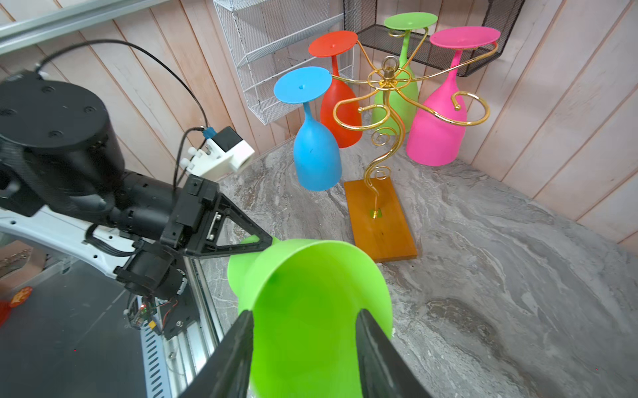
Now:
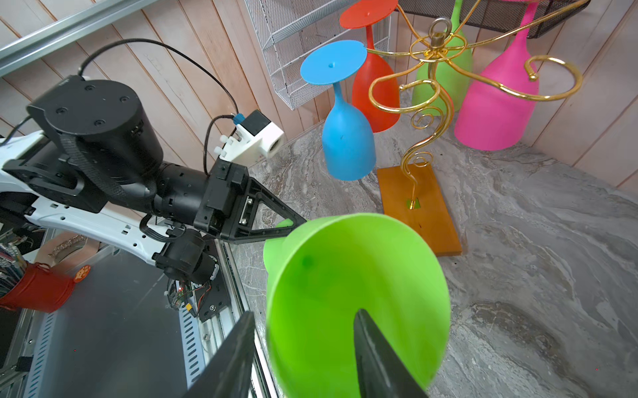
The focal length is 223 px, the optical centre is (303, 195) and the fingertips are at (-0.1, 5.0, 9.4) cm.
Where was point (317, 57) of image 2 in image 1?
[288, 79]
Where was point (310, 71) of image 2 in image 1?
[282, 92]
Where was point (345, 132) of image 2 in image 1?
[314, 147]
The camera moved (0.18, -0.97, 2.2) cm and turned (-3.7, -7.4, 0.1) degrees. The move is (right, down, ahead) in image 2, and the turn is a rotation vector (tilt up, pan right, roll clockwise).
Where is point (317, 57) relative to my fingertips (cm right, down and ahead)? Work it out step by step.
Match in image 1: (288, 79)
Lens distortion: small
Corrected for the turn = (288, 79) rotated by (3.7, 7.4, -0.1) degrees = (317, 60)
Disparity in y = 60 - 57 = 3 px, too small to triangulate
Estimated depth ~ 26.3 cm
Right of the camera ~ 1.6 cm
Down from the camera ~ -15.4 cm
From the fingertips = (right, down, depth) - fingertips = (1.6, -15.4, 26.3) - (-0.1, 5.0, 9.4) = (1.7, -20.4, 16.9) cm
Between the fingers? no
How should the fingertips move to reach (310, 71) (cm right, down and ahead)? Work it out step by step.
Match in image 1: (282, 92)
Lens distortion: small
Corrected for the turn = (282, 92) rotated by (3.7, 7.4, -0.1) degrees = (310, 74)
Disparity in y = 74 - 71 = 3 px, too small to triangulate
Estimated depth ~ 25.3 cm
Right of the camera ~ 0.8 cm
Down from the camera ~ -13.3 cm
From the fingertips = (right, down, depth) - fingertips = (0.8, -13.3, 25.3) - (-0.1, 5.0, 9.4) = (0.9, -18.3, 15.9) cm
Between the fingers? no
